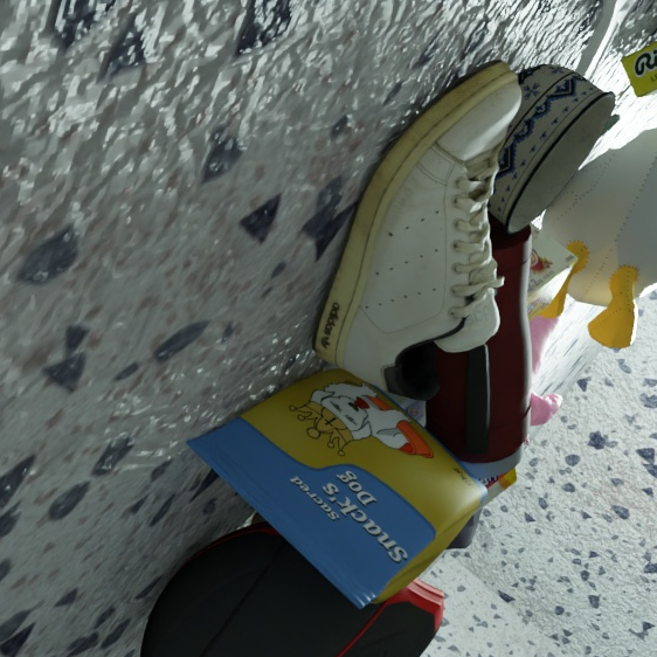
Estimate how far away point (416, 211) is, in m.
0.62
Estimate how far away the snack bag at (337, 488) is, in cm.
75.6
